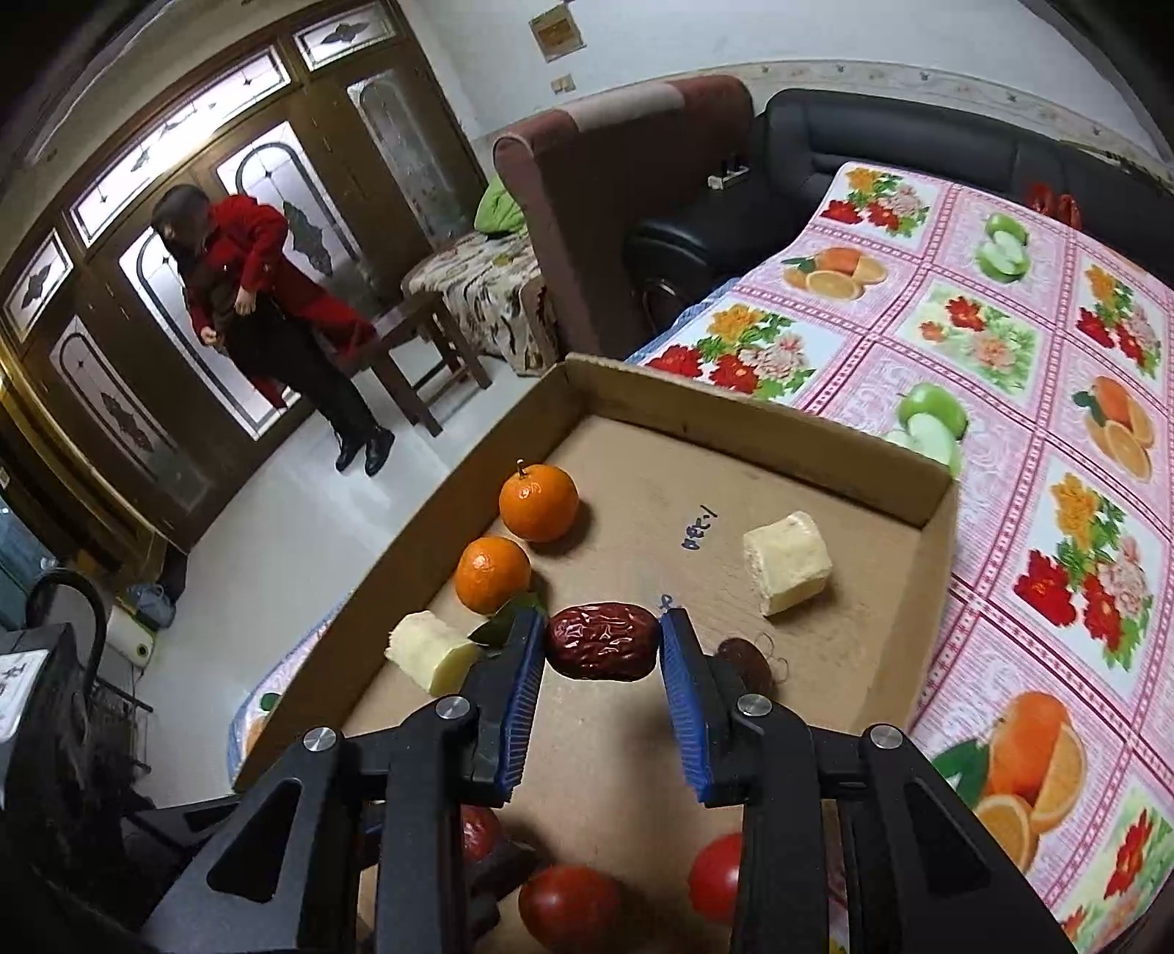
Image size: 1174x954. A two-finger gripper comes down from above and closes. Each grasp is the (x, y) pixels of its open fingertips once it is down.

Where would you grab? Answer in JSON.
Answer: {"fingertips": [[726, 593], [836, 553]]}

